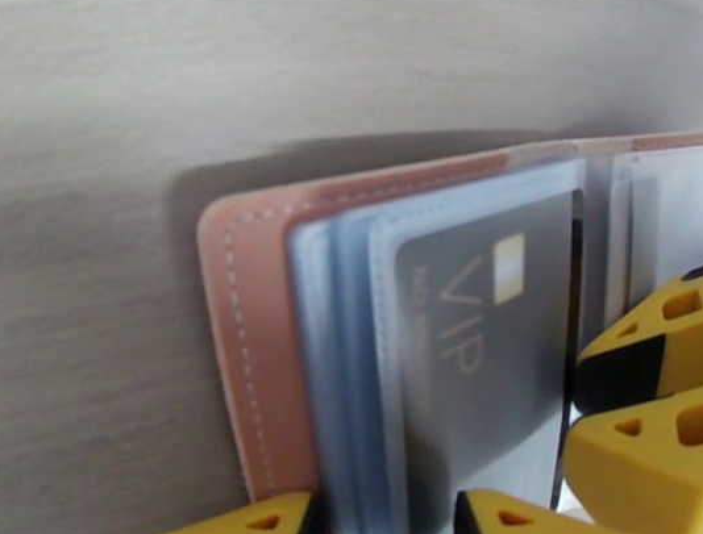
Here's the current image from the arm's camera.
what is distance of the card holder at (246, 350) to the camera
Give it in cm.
About 7.8 cm.
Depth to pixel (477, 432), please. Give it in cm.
9.9 cm.
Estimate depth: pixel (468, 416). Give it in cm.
That's 9.6 cm.
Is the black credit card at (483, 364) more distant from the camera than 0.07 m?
Yes
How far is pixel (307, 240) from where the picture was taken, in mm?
Estimated at 76 mm.
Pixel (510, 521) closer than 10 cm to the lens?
Yes
